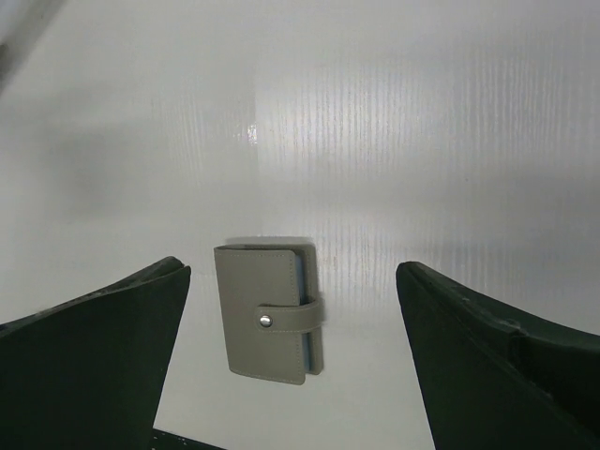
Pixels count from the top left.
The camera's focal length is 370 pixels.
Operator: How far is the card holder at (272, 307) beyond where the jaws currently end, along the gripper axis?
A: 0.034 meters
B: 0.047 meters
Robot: B
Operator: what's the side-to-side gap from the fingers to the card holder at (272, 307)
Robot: 0.019 meters left.
